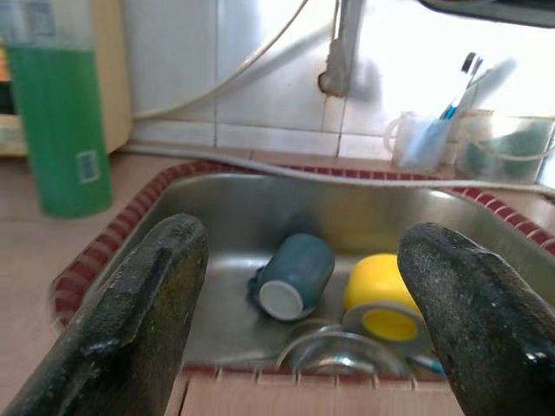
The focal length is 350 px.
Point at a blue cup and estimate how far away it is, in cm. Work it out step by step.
Position in the image: (288, 288)
Opposite edges: (267, 311), (326, 244)
Size in the image = √((326 - 267)² + (311 - 244)²) = 89 px
True size ≈ 11.1 cm
Distance from the camera = focal length · true size / size in the image = 350 · 11.1 / 89 = 43.7 cm
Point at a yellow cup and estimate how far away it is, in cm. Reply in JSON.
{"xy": [375, 281], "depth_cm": 37.5}
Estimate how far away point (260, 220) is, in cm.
48.3
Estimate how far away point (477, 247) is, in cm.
8.0
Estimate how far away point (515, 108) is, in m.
0.52
